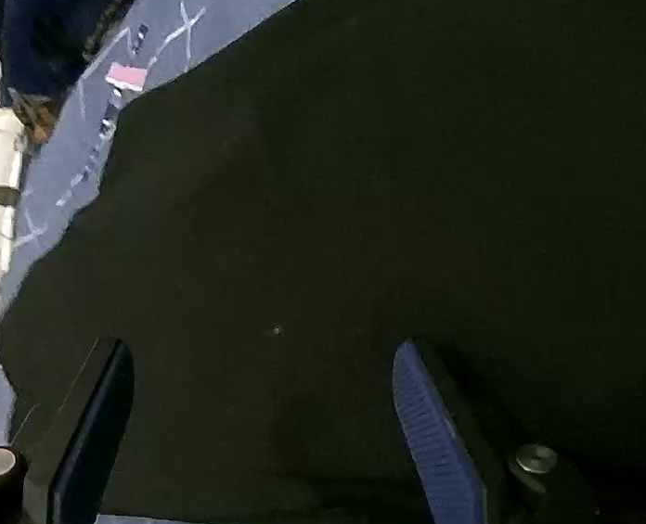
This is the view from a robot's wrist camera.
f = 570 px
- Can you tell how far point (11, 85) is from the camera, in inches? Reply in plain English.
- It's 22.4in away.
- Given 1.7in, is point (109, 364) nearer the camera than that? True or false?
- false
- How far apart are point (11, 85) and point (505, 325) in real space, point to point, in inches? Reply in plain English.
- Just about 25.3in.
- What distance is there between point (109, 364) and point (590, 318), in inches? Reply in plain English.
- Best guess: 3.4in.
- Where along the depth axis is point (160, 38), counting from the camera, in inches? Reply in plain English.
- That's 15.1in.
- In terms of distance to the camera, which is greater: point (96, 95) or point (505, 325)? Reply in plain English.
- That would be point (96, 95).
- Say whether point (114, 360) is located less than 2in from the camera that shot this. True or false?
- false
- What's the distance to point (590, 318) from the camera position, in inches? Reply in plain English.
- Close to 3.7in.
